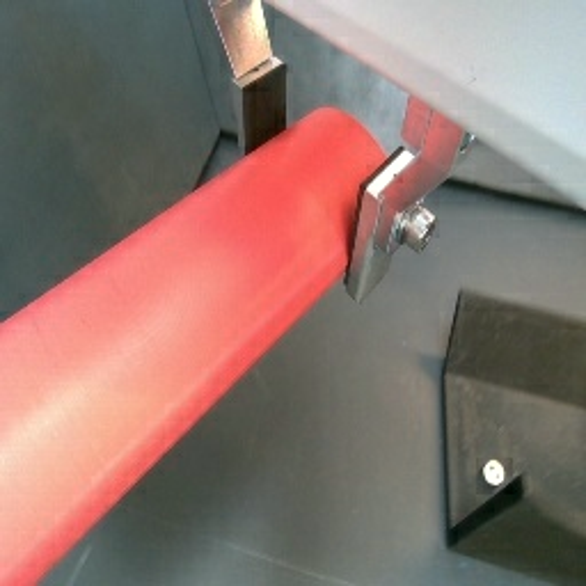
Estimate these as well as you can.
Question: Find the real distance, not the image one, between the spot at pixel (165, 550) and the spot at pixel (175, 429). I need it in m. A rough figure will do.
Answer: 0.11 m

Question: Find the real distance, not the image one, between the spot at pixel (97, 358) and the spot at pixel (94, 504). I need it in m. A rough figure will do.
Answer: 0.03 m

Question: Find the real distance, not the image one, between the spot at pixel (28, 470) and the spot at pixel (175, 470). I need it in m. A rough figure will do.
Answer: 0.12 m

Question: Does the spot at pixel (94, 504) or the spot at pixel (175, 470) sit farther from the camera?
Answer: the spot at pixel (175, 470)

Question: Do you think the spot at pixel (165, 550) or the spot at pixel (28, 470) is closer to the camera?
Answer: the spot at pixel (28, 470)

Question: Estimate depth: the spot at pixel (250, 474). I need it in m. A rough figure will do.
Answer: 0.20 m

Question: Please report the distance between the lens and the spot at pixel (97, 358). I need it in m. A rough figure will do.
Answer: 0.10 m

